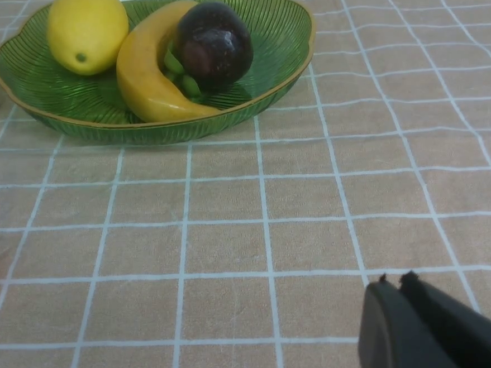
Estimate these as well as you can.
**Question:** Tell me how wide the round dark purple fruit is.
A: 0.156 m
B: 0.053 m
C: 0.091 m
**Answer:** B

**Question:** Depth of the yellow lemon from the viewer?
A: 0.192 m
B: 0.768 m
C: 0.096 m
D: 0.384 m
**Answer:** D

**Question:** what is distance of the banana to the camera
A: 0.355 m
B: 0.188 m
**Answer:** A

